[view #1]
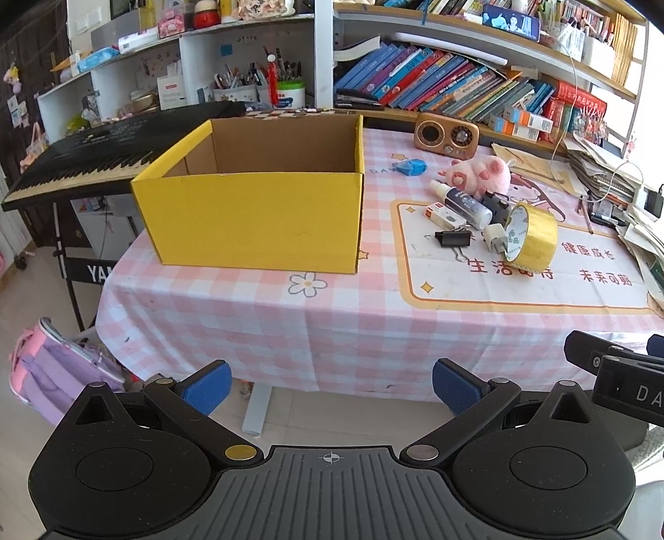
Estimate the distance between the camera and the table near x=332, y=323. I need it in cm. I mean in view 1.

31.4

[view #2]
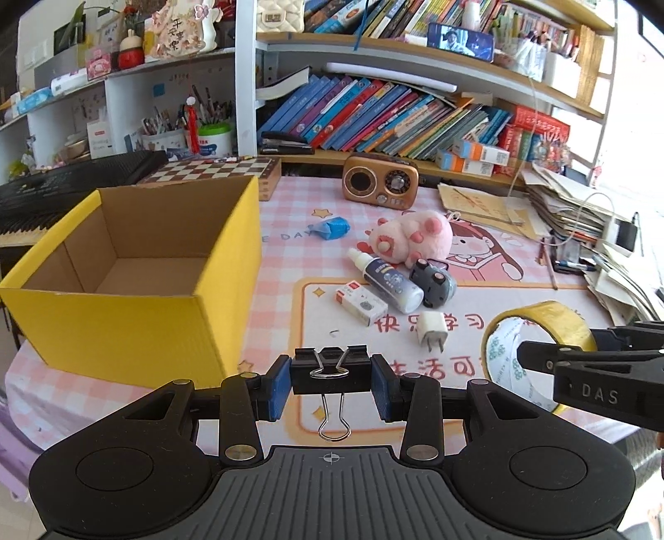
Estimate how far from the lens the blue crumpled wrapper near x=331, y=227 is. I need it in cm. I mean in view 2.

45.2

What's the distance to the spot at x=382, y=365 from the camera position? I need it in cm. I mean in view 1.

36.1

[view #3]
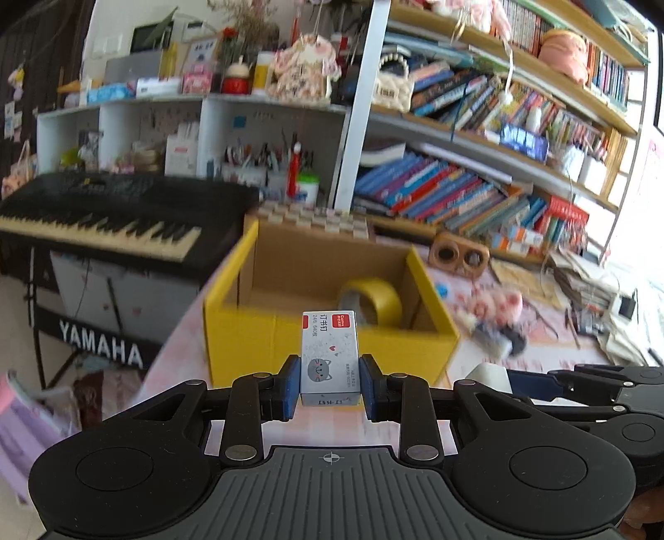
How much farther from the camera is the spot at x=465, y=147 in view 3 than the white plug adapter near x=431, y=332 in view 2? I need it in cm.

53.5

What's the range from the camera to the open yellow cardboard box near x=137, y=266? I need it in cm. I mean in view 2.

38.1

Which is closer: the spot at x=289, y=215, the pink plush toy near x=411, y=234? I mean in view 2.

pink plush toy near x=411, y=234

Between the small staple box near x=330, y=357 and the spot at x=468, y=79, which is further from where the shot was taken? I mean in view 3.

spot at x=468, y=79

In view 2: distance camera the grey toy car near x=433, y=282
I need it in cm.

34.1

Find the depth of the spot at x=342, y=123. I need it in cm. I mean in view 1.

40.4

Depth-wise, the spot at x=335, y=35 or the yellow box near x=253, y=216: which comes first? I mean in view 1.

yellow box near x=253, y=216

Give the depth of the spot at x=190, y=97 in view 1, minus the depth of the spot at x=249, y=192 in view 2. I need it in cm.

43.3

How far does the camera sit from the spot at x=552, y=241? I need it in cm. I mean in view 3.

87.7

